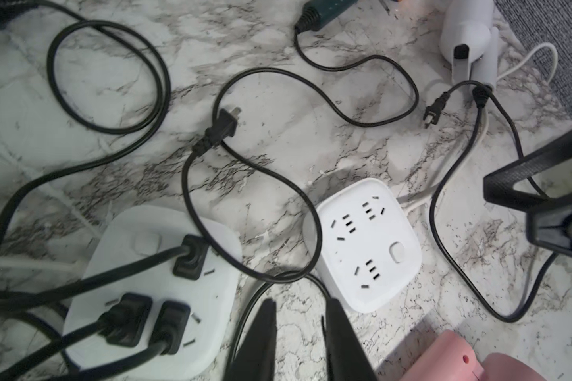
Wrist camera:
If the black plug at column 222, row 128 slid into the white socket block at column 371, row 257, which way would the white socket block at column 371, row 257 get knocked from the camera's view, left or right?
right
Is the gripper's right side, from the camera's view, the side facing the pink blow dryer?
yes
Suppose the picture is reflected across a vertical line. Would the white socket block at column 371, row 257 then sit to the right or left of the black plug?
left
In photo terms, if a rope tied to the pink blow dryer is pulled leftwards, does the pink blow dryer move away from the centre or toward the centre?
toward the centre
